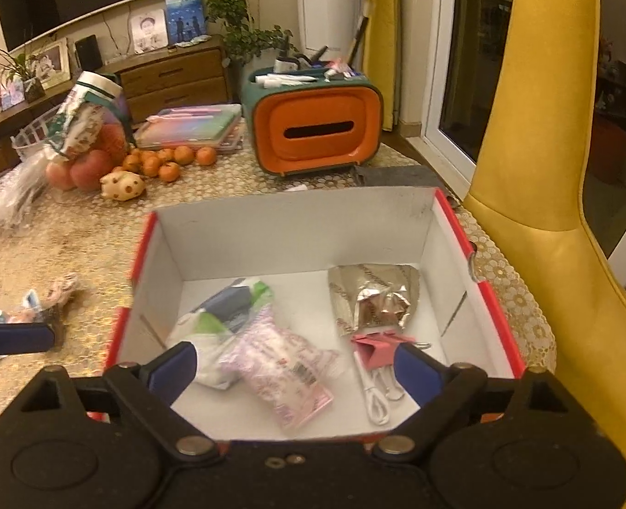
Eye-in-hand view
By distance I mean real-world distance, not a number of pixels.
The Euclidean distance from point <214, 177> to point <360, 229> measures 30.0 centimetres.
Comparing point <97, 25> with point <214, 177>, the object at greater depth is point <97, 25>.
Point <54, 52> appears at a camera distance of 129.4 centimetres.
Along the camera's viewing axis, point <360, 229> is 35.0 centimetres out.
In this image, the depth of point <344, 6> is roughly 126.7 centimetres.
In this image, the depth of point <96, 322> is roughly 34.4 centimetres.
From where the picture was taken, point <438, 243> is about 32.6 centimetres away.
